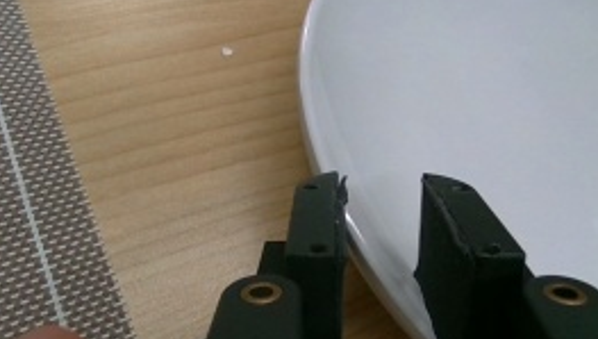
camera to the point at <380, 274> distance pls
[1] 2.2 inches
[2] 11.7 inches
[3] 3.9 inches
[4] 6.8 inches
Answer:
3
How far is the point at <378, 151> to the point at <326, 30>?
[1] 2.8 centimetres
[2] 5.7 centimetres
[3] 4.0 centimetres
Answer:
3
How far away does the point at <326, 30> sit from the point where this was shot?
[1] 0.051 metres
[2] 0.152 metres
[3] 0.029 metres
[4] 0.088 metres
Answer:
2
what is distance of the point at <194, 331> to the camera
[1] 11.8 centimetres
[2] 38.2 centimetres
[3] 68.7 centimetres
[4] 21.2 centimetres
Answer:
1
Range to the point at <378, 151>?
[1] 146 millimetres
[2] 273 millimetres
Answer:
1
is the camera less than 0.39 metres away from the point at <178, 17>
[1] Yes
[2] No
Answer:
1
